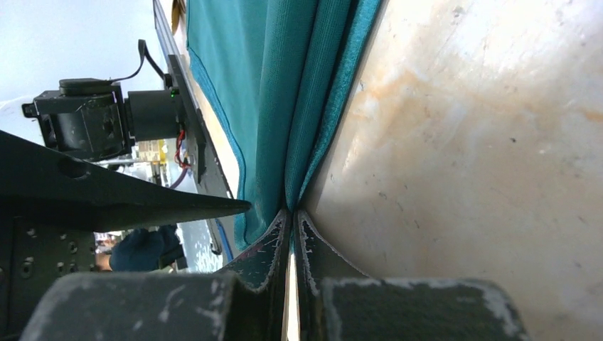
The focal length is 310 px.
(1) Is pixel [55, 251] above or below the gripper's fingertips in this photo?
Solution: below
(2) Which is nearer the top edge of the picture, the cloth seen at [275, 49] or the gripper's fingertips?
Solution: the cloth seen at [275, 49]
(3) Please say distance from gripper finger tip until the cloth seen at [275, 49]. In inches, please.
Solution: 3.0
